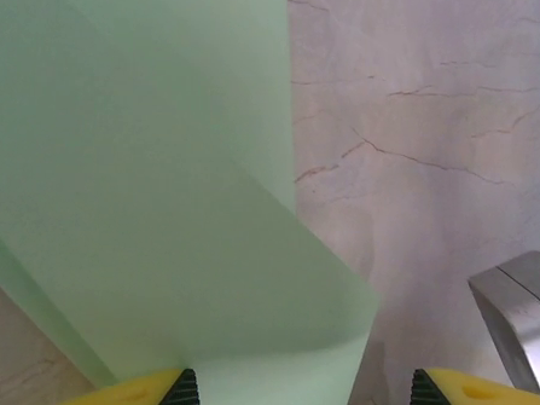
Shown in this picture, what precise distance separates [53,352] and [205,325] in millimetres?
31

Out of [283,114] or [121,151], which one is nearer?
[121,151]

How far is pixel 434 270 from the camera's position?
168 millimetres

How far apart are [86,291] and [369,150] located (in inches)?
3.26

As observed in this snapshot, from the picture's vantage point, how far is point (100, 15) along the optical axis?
8.4 centimetres

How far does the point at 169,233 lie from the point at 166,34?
0.126 feet

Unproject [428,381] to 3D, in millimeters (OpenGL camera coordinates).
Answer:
(27, -31, -80)

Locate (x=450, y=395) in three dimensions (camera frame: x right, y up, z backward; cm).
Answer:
(2.8, -3.1, -7.2)

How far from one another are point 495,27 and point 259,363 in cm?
14.2

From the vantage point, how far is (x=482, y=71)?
0.543 feet

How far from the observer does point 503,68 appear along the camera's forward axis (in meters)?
0.175

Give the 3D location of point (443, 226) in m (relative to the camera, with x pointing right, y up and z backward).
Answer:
(0.063, -0.009, -0.167)

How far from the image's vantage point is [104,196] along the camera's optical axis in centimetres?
8.8

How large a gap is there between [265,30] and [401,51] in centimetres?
5.0

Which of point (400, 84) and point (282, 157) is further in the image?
point (400, 84)

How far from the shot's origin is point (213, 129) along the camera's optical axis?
0.331ft

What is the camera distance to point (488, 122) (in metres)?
0.175

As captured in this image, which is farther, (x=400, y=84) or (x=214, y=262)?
(x=400, y=84)

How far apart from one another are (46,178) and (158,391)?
40 millimetres

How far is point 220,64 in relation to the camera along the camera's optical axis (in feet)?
0.327

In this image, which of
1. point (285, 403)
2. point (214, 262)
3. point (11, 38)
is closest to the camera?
point (11, 38)

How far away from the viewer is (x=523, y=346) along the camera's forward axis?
10.5cm

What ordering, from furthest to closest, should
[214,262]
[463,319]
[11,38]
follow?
[463,319] > [214,262] > [11,38]
